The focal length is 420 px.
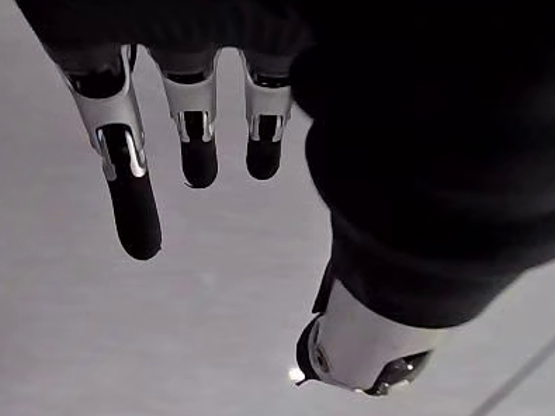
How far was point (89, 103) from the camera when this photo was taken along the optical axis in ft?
0.377

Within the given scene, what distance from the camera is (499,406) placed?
2.159 feet

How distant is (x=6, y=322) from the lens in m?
0.631

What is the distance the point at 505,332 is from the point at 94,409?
70.7 centimetres

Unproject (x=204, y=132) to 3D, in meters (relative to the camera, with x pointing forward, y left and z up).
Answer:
(0.197, 0.036, 0.035)

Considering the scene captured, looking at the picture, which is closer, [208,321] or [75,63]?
[75,63]

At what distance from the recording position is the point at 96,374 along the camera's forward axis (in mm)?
607

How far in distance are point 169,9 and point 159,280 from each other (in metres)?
0.731

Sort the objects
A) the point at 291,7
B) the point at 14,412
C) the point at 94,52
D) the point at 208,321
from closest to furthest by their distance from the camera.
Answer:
the point at 291,7, the point at 94,52, the point at 14,412, the point at 208,321

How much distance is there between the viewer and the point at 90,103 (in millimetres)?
115

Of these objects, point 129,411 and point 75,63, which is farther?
point 129,411

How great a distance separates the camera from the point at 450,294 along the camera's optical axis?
0.237ft

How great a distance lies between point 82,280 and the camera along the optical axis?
0.714m

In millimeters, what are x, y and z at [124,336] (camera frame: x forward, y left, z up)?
(660, 258, -214)

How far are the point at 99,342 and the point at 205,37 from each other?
68.6cm

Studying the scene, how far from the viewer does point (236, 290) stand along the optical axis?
2.513 feet

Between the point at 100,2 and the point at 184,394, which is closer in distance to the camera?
the point at 100,2

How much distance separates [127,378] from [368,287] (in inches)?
25.19

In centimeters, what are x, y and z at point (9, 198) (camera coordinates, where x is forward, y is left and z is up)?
(78.6, 53.5, 1.8)

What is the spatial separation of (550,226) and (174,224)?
2.729 ft

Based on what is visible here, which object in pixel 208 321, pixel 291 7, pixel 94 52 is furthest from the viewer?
pixel 208 321

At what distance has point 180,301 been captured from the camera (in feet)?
2.389

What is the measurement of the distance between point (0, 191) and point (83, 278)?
0.268 meters
